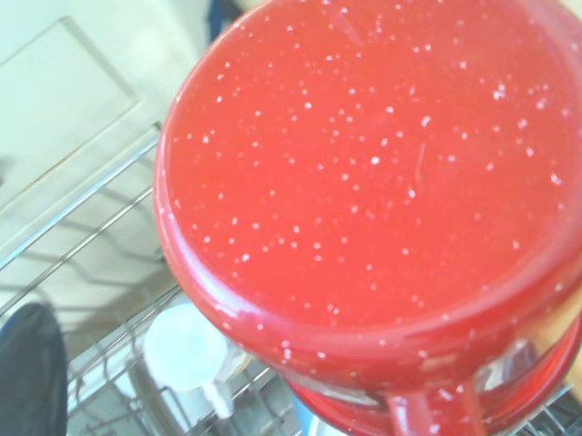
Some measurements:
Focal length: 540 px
The distance from the camera to pixel (154, 67) is 42.2 centimeters.
The straight-line distance between pixel (18, 392) and pixel (154, 67) is 27.7 centimeters.
As far as I can tell, pixel (145, 116) is 46.1 centimeters from the camera.
